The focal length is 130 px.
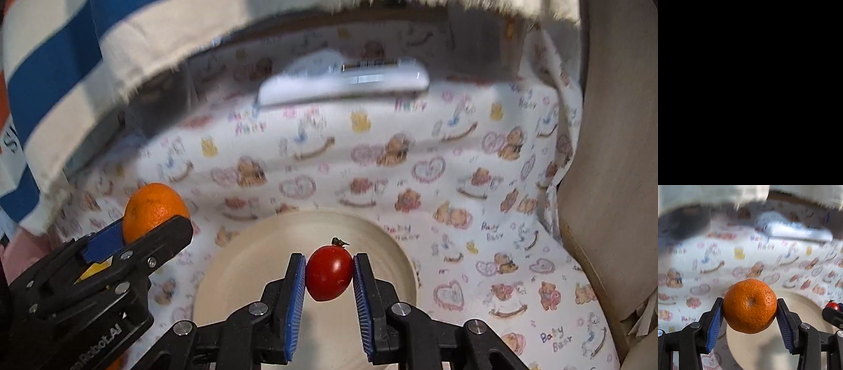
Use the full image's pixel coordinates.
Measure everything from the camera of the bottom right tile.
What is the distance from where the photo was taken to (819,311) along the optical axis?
0.234 m

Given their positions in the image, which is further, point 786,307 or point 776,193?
point 776,193

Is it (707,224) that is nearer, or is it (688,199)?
(688,199)

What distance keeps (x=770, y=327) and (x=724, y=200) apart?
210 millimetres

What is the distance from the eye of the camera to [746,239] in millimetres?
187

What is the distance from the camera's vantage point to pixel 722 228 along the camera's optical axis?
0.701 feet

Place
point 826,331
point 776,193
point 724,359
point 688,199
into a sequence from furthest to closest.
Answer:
1. point 776,193
2. point 826,331
3. point 724,359
4. point 688,199

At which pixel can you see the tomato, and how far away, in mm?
(832, 306), 140 mm

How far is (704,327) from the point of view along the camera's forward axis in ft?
0.248

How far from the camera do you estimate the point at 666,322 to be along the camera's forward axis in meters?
0.206

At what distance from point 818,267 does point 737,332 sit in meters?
0.231

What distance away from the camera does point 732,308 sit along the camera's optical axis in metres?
0.098

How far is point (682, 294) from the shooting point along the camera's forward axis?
19.7 cm

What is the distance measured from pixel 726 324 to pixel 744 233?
164 millimetres

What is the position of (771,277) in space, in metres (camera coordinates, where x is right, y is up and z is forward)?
(0.041, -0.001, 0.243)

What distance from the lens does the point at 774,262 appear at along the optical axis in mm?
209

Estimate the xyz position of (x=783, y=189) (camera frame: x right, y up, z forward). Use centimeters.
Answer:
(6.4, 16.6, 19.6)

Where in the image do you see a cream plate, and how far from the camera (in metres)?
(766, 360), 0.172 metres

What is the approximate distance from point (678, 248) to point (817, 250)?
24.5 cm
